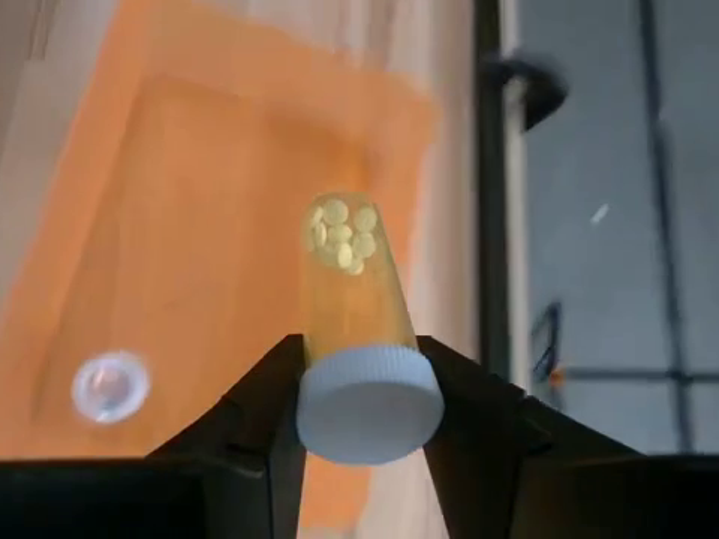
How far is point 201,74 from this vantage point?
32.1 centimetres

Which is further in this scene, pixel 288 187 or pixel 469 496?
pixel 288 187

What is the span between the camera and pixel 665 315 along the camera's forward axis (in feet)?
5.366

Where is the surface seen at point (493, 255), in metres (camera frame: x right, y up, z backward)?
(0.098, 0.011, -0.368)

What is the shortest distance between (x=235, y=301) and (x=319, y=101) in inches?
6.24

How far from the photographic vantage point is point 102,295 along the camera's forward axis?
272mm

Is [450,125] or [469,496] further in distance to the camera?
[450,125]

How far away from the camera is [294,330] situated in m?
0.311

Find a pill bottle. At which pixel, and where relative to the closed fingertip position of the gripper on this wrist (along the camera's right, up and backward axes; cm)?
(348, 324), offset (-0.4, 0.9, 2.0)

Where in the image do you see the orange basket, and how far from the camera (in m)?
[207, 195], 0.307 m

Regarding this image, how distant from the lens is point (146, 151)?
29.7 cm

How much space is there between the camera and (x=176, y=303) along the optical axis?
287mm

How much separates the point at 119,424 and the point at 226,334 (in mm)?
78

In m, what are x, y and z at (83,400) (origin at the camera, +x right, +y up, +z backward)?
(-0.124, -0.059, -0.207)

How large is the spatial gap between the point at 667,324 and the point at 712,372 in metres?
0.225

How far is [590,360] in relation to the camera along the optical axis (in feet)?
4.891

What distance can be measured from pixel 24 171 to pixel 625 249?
1711 mm

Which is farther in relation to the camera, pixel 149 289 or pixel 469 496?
pixel 149 289

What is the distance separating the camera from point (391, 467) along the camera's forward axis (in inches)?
12.48
